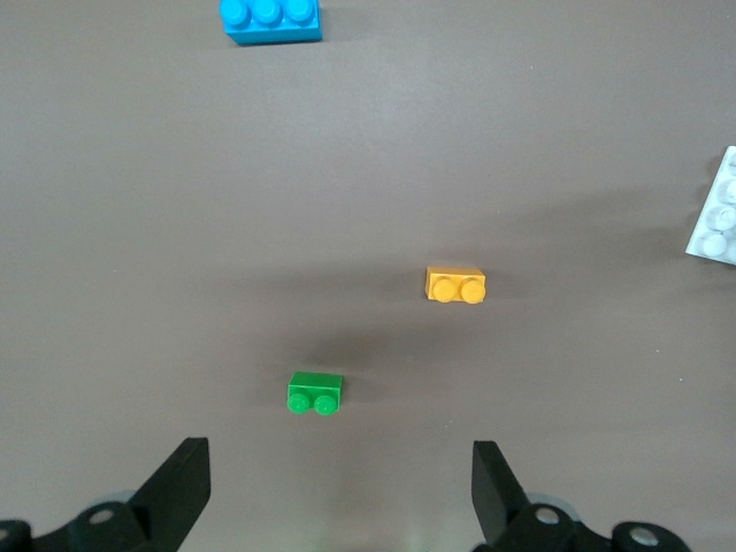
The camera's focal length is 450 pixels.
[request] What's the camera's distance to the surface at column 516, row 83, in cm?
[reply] 48.4 centimetres
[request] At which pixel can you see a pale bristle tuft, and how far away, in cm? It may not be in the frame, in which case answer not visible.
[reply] not visible
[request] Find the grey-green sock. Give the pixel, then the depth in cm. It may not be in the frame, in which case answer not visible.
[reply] not visible
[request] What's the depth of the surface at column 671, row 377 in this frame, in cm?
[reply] 56.8 centimetres
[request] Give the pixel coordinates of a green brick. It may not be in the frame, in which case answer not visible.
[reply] column 313, row 395
